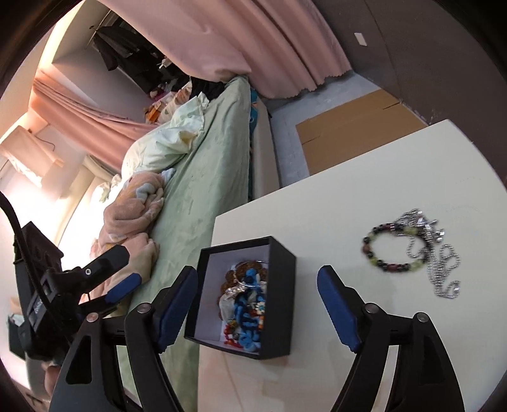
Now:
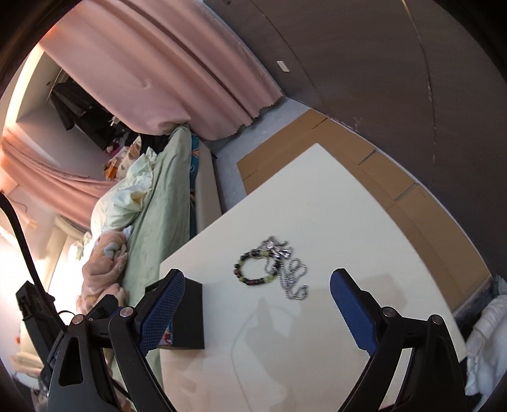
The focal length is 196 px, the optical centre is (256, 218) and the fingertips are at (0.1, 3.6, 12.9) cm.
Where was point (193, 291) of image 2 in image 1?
[288, 266]
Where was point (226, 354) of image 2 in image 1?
[328, 364]
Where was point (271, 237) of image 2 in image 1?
[417, 211]
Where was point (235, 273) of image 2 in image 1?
[363, 251]
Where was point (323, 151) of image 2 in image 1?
[456, 129]
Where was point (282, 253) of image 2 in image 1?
[434, 235]
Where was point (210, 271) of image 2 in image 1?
[310, 239]
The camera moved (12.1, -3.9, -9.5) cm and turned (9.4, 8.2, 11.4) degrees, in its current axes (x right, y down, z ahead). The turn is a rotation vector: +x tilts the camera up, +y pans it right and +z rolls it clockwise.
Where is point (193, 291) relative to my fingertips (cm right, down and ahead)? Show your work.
Same point in image 1: (288, 266)
Lens distortion: too large to triangulate
Estimated depth ≈ 29.1 cm
Right of the camera ≈ -10.2 cm
Down from the camera ≈ 11.9 cm
From the fingertips = (right, down, depth) - fingertips = (-10.2, 11.9, 29.1) - (0.1, 3.6, 12.9) = (-10.3, 8.3, 16.2) cm
Between the fingers? no
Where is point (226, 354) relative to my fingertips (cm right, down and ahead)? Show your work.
Same point in image 1: (328, 364)
Lens distortion: too large to triangulate
Estimated depth ≈ 21.8 cm
Right of the camera ≈ -4.1 cm
Down from the camera ≈ 18.6 cm
From the fingertips = (right, down, depth) - fingertips = (-4.1, 18.6, 21.8) - (0.1, 3.6, 12.9) = (-4.2, 15.0, 8.9) cm
Between the fingers? no
